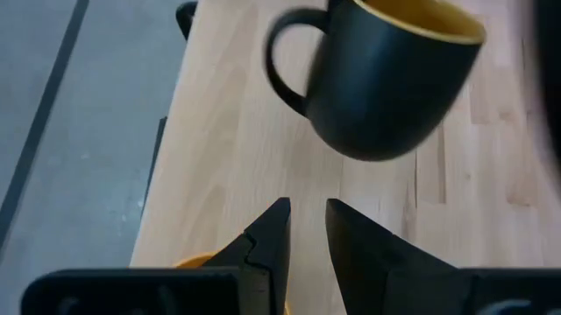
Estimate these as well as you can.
the surface at (287, 88) / the surface at (95, 255) distance: 132.4 centimetres
relative depth the surface at (189, 95) wrt the surface at (287, 88): 10.3 centimetres
the surface at (469, 170) depth estimate: 43.7 centimetres
distance camera to the surface at (303, 297): 26.4 centimetres
